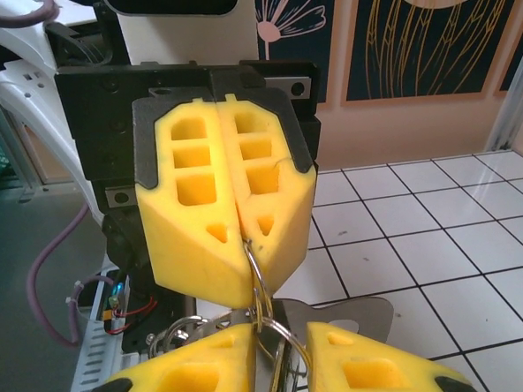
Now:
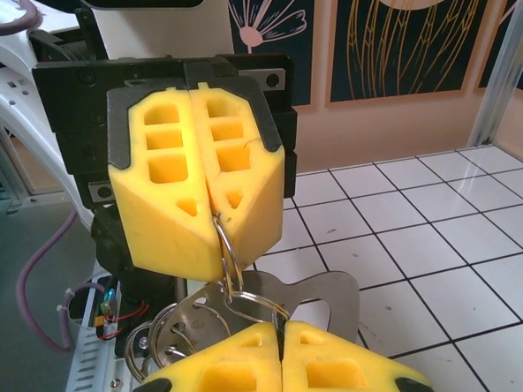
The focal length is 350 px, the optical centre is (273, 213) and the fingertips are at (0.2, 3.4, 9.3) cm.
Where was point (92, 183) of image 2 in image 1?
[109, 188]
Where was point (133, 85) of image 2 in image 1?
[159, 94]
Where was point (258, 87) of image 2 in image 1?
[287, 101]
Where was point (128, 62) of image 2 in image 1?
[152, 69]
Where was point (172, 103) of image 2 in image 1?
[200, 117]
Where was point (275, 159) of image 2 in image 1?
[306, 181]
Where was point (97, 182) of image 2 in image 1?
[114, 187]
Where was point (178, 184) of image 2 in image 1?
[207, 207]
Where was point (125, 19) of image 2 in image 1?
[150, 25]
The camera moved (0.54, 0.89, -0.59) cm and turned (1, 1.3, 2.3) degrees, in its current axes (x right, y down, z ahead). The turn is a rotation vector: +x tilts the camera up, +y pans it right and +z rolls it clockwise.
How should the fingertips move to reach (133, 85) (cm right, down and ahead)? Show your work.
Match in image 1: (159, 94)
Lens distortion: small
With the camera's turn undone = (159, 94) rotated by (-1, -1.3, -2.3) degrees = (146, 105)
Shift in y = 105 - 85 = 20 px
Pixels from centre = 105 - 213 = -108 px
Depth = (focal length × move down - pixels from centre × move ahead) / shift = (350 × 0.89 - (-108) × (-0.59)) / 20 = (311.5 - 63.72) / 20 = 247.78 / 20 = 12.4 cm
Right of the camera = (x - centre x) × depth / focal length = (133 - 273) × 12.4 / 350 = -5.0 cm
Down from the camera = (y - centre y) × depth / focal length = (85 - 213) × 12.4 / 350 = -4.5 cm
From the fingertips = (right, down, depth) - fingertips = (-5.0, -4.5, 12.4) - (0.2, 3.4, 9.3) = (-5.2, -7.9, 3.1) cm
Would the fingertips close on that exact spot? no
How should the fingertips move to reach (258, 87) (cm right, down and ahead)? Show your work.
Match in image 1: (287, 101)
Lens distortion: small
With the camera's turn undone = (287, 101) rotated by (-1, -1.3, -2.3) degrees = (275, 107)
Shift in y = 107 - 87 = 20 px
Pixels from centre = 107 - 213 = -106 px
Depth = (focal length × move down - pixels from centre × move ahead) / shift = (350 × 0.89 - (-106) × (-0.59)) / 20 = (311.5 - 62.54) / 20 = 248.96 / 20 = 12.4 cm
Right of the camera = (x - centre x) × depth / focal length = (258 - 273) × 12.4 / 350 = -0.5 cm
Down from the camera = (y - centre y) × depth / focal length = (87 - 213) × 12.4 / 350 = -4.5 cm
From the fingertips = (right, down, depth) - fingertips = (-0.5, -4.5, 12.4) - (0.2, 3.4, 9.3) = (-0.7, -7.9, 3.1) cm
Would the fingertips close on that exact spot? no
